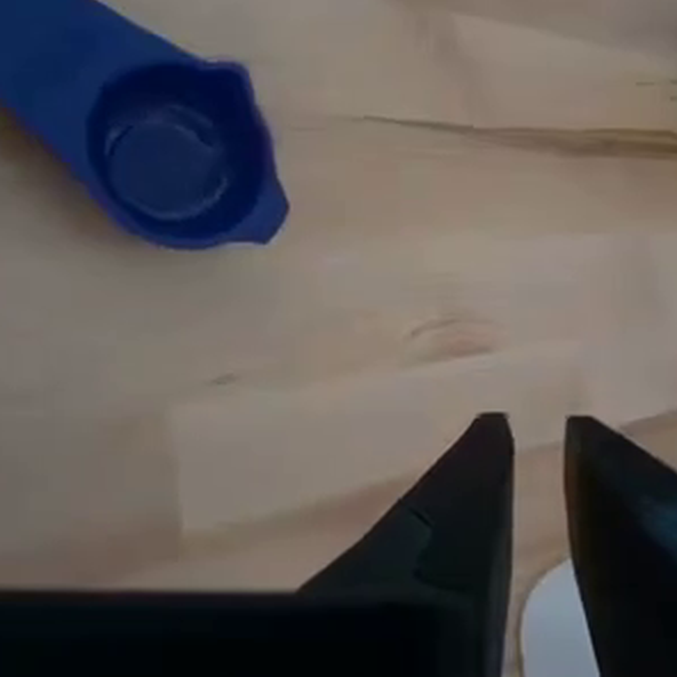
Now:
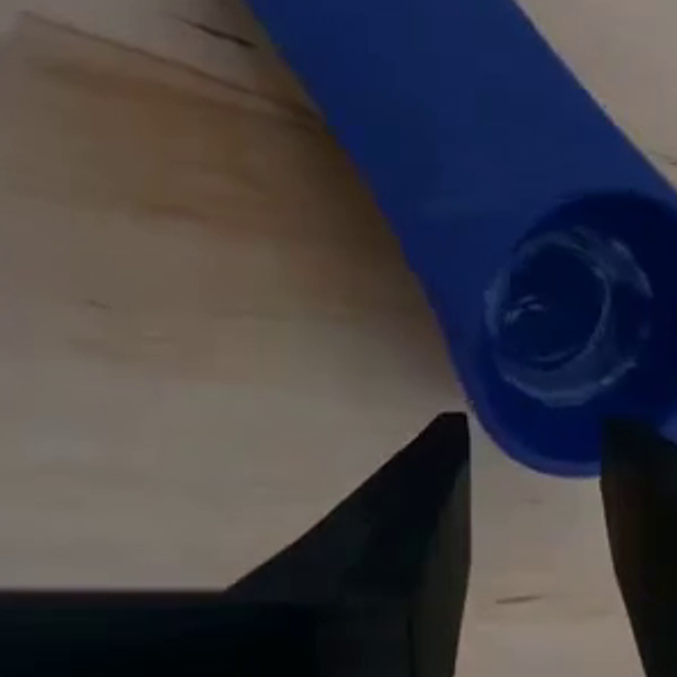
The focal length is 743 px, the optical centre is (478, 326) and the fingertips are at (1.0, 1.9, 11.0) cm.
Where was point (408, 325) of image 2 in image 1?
[64, 193]
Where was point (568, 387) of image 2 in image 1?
[190, 206]
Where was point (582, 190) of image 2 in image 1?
[126, 67]
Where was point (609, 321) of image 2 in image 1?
[196, 155]
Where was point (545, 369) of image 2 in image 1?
[170, 198]
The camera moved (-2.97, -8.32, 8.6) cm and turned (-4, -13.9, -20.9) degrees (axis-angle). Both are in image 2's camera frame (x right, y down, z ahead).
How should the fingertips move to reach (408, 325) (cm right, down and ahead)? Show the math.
Match in image 1: (64, 193)
Lens distortion: small
With the camera's turn undone = (64, 193) rotated by (4, 13.9, 20.9) degrees = (342, 54)
Disparity in y = 54 − 325 = -271 px
Pixels from centre = 54 − 326 = -272 px
Depth = (focal length × move down − pixels from centre × move ahead) ÷ disparity = (743 × (-8.32) − (-272) × 8.6) ÷ (-271) = (-6181.76 − (-2339.2)) ÷ (-271) = -3842.56 ÷ (-271) = 14.2 cm
Right of the camera = (x − centre x) × depth ÷ focal length = (408 − 478) × 14.2 ÷ 743 = -1.3 cm
Down from the camera = (y − centre y) × depth ÷ focal length = (325 − 326) × 14.2 ÷ 743 = 0.0 cm
Offset = (right, down, depth) − fingertips = (-1.3, 0.0, 14.2) − (1.0, 1.9, 11.0) = (-2.3, -1.9, 3.2) cm
Between the fingers? no
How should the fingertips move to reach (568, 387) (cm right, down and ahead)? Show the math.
Match in image 1: (190, 206)
Lens distortion: small
With the camera's turn undone = (190, 206) rotated by (4, 13.9, 20.9) degrees = (444, 101)
Disparity in y = 101 − 387 = -286 px
Pixels from centre = 101 − 326 = -225 px
Depth = (focal length × move down − pixels from centre × move ahead) ÷ disparity = (743 × (-8.32) − (-225) × 8.6) ÷ (-286) = (-6181.76 − (-1935)) ÷ (-286) = -4246.76 ÷ (-286) = 14.8 cm
Right of the camera = (x − centre x) × depth ÷ focal length = (568 − 478) × 14.8 ÷ 743 = 1.8 cm
Down from the camera = (y − centre y) × depth ÷ focal length = (387 − 326) × 14.8 ÷ 743 = 1.2 cm
Offset = (right, down, depth) − fingertips = (1.8, 1.2, 14.8) − (1.0, 1.9, 11.0) = (0.8, -0.7, 3.8) cm
Between the fingers? no
